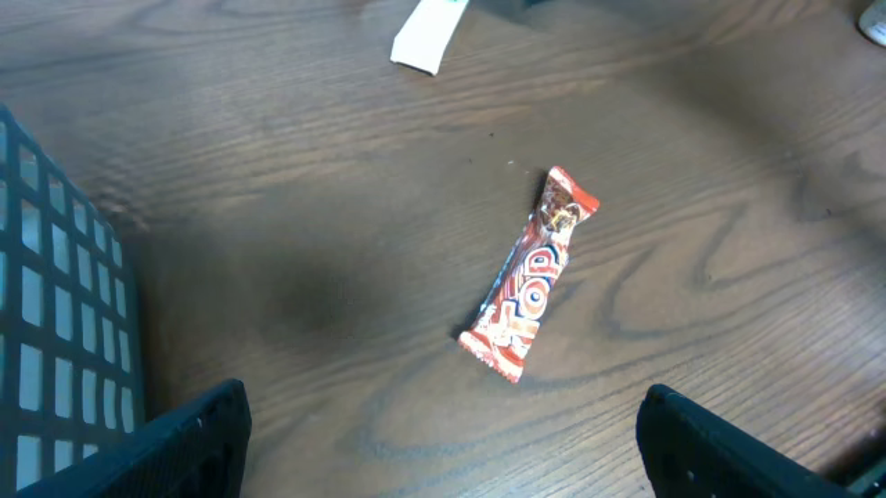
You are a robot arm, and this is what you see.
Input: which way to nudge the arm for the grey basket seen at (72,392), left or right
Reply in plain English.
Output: I'm going with left.
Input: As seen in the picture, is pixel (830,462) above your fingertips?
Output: No.
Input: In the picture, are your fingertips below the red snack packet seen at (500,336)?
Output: Yes.
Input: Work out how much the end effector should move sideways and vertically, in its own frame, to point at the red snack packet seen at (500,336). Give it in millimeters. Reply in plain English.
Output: Move 41 millimetres right and 137 millimetres down.
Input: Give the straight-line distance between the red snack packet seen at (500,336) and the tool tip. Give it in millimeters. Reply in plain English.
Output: roughly 251 millimetres
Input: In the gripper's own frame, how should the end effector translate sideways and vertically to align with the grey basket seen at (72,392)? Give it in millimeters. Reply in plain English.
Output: The gripper should go 169 millimetres left and 75 millimetres down.
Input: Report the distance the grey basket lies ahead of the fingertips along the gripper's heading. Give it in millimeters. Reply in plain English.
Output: 82 millimetres or so.
